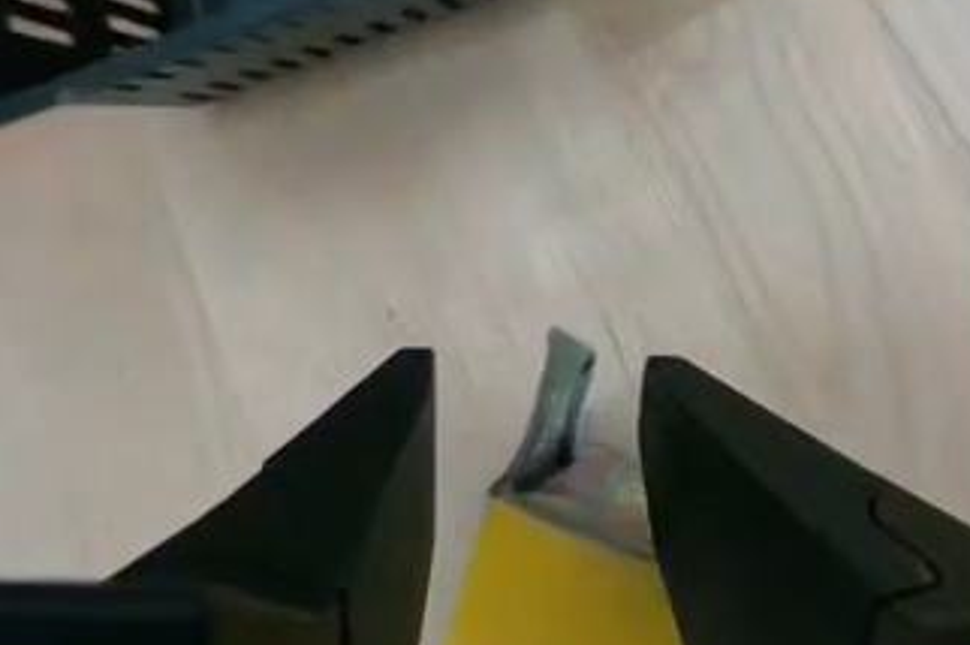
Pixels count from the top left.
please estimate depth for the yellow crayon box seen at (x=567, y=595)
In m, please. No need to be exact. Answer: 0.17 metres
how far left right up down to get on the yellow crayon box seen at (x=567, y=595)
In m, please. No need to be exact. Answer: 0.01 metres right / 0.07 metres down
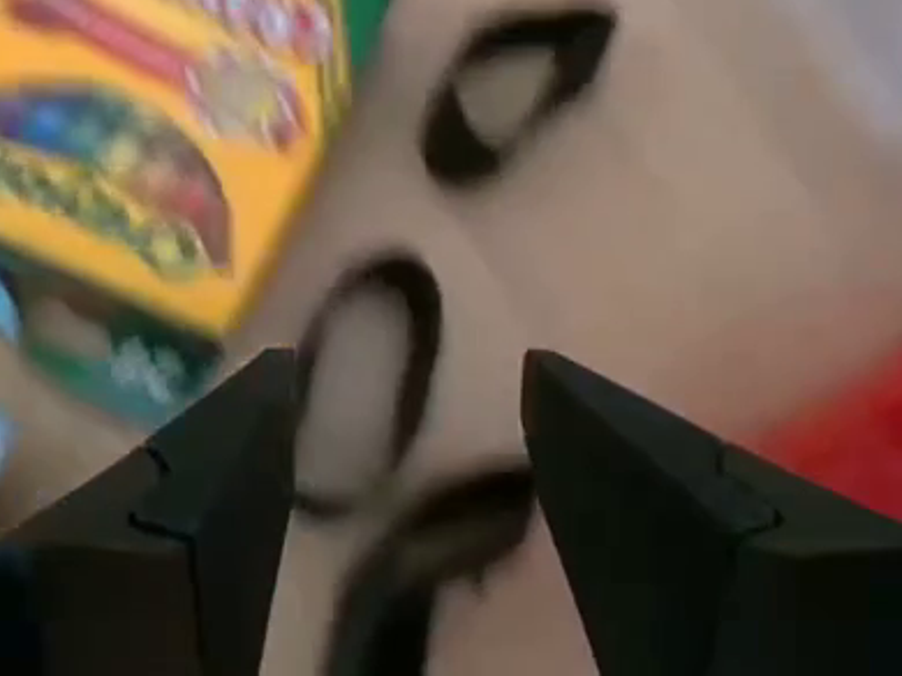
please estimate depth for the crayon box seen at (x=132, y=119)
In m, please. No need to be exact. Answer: 0.14 metres
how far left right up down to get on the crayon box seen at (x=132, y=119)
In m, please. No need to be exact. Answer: 0.05 metres left / 0.03 metres up
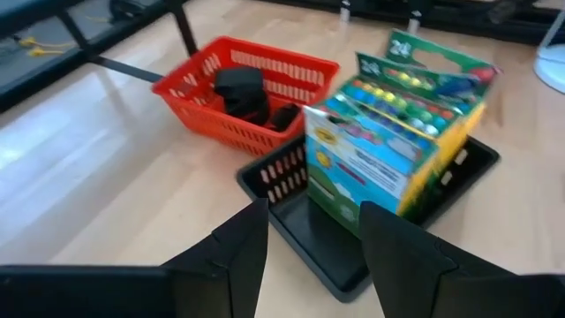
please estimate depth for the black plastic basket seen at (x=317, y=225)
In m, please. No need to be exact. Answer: 0.23 metres
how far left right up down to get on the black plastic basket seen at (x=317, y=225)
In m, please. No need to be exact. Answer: 0.02 metres right / 0.07 metres down
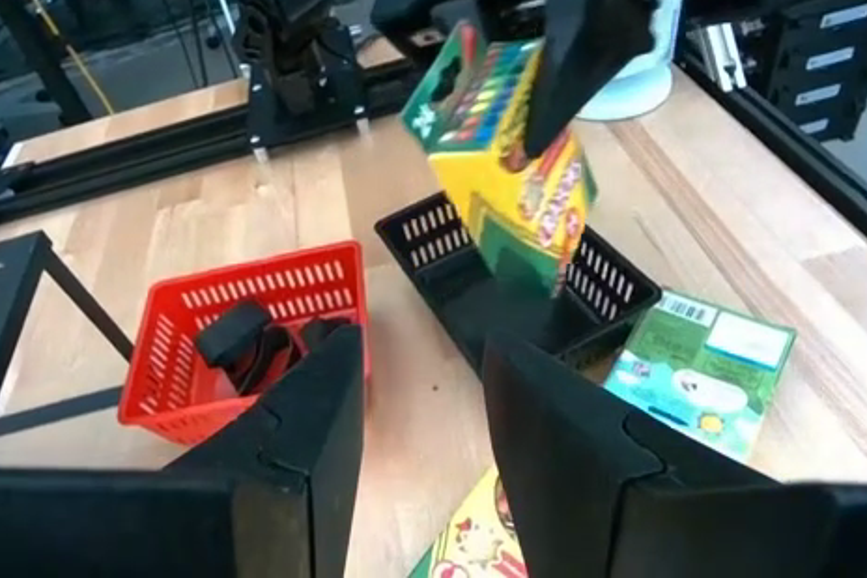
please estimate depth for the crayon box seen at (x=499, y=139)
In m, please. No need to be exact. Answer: 0.24 metres
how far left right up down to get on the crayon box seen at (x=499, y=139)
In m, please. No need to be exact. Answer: 0.04 metres right / 0.01 metres up
